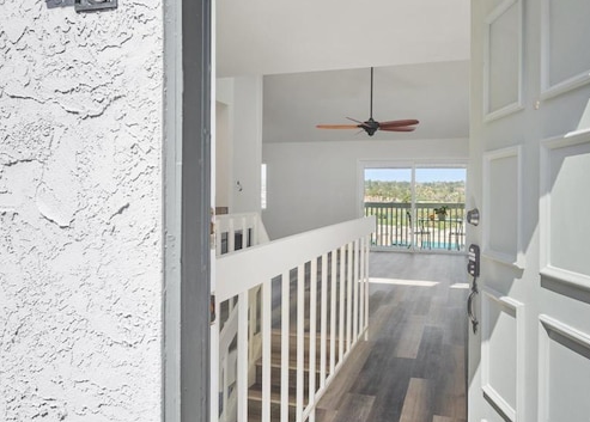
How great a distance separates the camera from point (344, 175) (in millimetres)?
9469

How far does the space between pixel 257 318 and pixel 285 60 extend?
7.04 ft

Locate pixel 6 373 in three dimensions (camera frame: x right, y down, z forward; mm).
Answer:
(-507, 286, 827)

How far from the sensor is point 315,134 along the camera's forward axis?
924 centimetres

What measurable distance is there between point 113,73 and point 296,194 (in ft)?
29.7

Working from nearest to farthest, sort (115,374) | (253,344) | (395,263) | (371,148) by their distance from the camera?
1. (115,374)
2. (253,344)
3. (395,263)
4. (371,148)

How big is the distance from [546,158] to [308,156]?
343 inches

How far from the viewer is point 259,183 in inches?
245

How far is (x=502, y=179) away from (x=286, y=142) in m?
8.68

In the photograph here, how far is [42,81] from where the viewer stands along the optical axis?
0.79m

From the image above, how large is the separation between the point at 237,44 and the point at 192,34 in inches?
101

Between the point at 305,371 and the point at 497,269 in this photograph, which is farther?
the point at 305,371

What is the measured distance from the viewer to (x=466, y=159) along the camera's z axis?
860 centimetres

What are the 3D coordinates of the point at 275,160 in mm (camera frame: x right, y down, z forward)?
(-419, -1133, 9948)

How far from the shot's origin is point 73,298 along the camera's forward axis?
791 mm

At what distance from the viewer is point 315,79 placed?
7.31 m

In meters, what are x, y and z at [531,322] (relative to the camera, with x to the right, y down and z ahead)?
(0.62, 0.29, 1.14)

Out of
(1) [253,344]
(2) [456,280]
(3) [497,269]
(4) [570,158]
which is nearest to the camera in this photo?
(4) [570,158]

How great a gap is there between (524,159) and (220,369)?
80.3 inches

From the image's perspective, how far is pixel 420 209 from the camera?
898 cm

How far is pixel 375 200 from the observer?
937 centimetres

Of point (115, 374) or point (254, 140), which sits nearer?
point (115, 374)

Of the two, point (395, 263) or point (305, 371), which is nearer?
point (305, 371)
